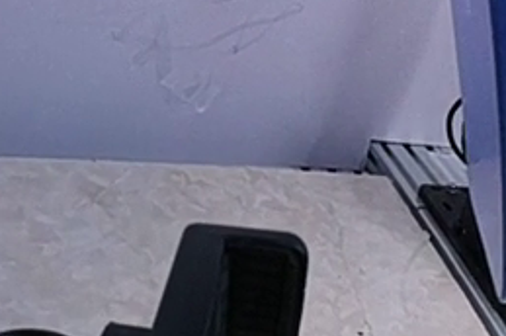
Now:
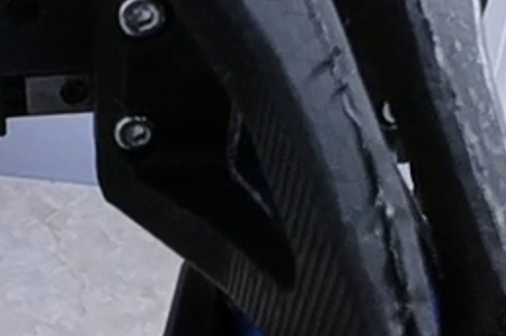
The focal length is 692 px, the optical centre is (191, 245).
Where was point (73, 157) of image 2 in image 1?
[111, 134]
